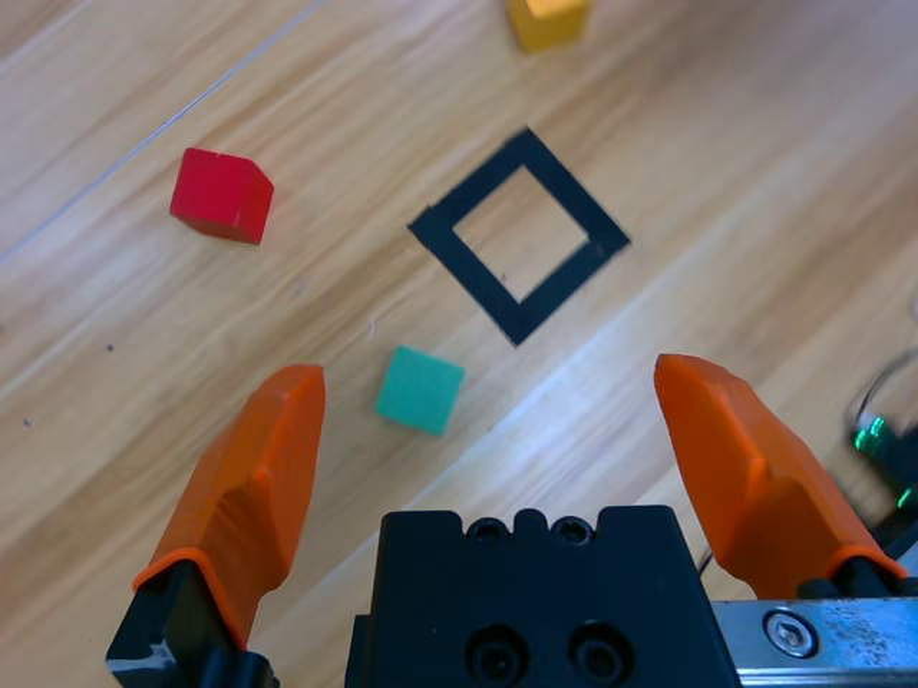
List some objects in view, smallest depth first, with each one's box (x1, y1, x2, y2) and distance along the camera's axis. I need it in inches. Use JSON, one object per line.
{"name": "green cube", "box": [376, 347, 465, 436], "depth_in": 12.1}
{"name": "red cube", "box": [169, 148, 274, 245], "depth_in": 12.5}
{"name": "black square tape outline", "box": [409, 128, 630, 345], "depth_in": 14.1}

